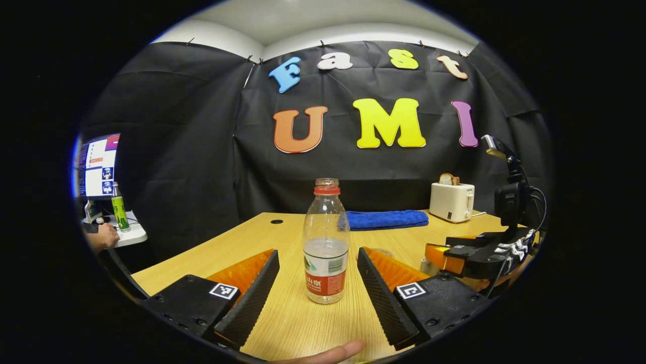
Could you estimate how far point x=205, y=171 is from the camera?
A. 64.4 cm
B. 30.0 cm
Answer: A.
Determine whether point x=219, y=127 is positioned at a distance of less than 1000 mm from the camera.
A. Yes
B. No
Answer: A.
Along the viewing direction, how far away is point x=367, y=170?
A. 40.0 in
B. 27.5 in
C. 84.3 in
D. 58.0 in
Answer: B.
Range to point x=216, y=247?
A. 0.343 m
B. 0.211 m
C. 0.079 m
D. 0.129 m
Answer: A.
